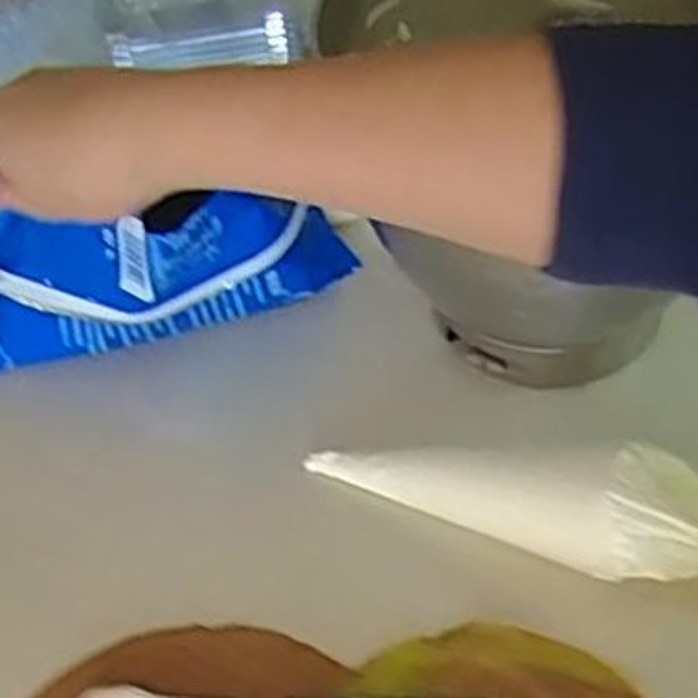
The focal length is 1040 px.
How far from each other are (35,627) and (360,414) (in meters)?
0.216

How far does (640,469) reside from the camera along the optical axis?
512 millimetres

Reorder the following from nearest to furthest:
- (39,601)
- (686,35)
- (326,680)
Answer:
(686,35)
(326,680)
(39,601)

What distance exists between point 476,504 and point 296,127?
260 mm

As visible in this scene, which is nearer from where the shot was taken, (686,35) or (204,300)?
(686,35)

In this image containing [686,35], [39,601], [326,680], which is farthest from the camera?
[39,601]

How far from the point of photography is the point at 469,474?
54.5 centimetres

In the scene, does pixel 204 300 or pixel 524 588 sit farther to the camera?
pixel 204 300

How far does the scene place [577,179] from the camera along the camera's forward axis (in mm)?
325

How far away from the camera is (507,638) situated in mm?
525

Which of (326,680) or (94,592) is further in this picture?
(94,592)

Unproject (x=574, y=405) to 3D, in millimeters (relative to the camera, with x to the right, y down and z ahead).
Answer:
(134, 33, 621)

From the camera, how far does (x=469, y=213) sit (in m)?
0.357

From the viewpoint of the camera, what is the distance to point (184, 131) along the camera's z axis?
0.369m

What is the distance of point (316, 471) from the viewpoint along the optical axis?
23.62 inches

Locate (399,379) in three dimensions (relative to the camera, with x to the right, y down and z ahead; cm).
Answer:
(3.2, 1.8, 65.6)

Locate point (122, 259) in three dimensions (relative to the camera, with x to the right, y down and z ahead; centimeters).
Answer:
(-12.7, -5.2, 60.1)

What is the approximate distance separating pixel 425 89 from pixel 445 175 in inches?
1.23

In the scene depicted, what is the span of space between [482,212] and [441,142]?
0.096 feet

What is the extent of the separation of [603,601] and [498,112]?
0.988 ft

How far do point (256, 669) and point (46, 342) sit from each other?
9.52 inches

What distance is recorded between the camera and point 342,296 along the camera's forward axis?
2.122 ft

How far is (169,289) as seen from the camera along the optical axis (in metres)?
0.596
